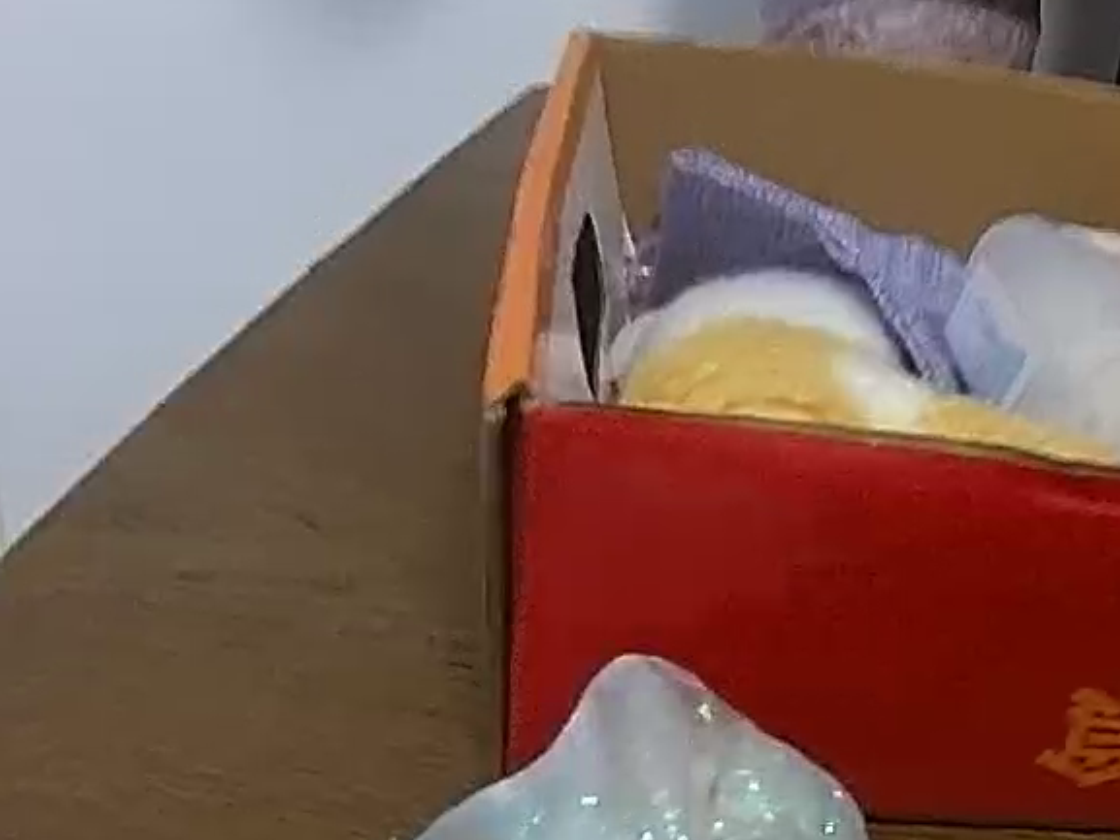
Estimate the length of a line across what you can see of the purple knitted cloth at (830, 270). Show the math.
Actual size ≈ 6.7 cm
Endpoints: (658, 221), (951, 305)
Apparent size = sqrt((951 - 658)^2 + (305 - 221)^2) = 305 px
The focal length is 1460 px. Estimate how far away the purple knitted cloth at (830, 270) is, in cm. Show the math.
Distance from the camera = focal length * actual size / apparent size = 1460 * 6.7 / 305 = 32.1 cm
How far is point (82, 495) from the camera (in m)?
0.295
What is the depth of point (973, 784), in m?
0.230
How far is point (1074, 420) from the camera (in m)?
0.279
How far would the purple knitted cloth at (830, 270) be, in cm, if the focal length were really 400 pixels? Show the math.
Distance from the camera = focal length * actual size / apparent size = 400 * 6.7 / 305 = 8.8 cm
